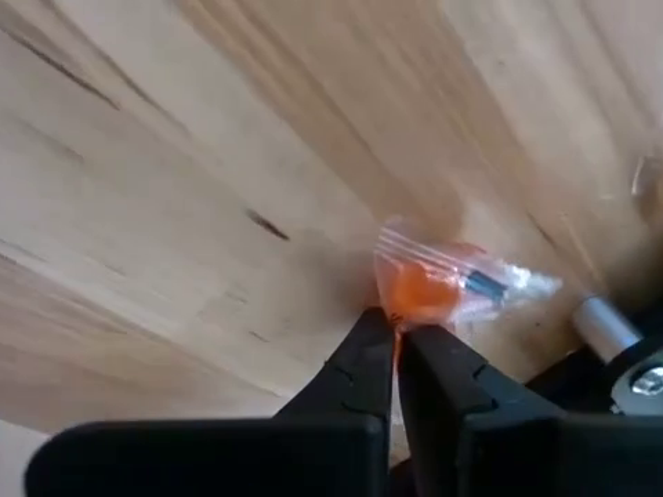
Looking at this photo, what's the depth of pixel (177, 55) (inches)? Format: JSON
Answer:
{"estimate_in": 2.9}
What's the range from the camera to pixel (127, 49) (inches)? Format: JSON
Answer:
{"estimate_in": 2.8}
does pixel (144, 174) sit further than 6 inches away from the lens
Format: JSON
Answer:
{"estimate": false}
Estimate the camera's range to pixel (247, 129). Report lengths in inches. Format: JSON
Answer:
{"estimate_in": 3.2}
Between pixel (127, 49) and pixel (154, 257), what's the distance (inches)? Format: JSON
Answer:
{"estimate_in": 1.6}
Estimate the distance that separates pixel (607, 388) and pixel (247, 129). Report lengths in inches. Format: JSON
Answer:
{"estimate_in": 4.5}
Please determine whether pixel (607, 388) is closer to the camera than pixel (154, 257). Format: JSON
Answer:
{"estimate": false}
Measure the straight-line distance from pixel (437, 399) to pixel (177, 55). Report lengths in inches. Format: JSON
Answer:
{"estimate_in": 2.7}
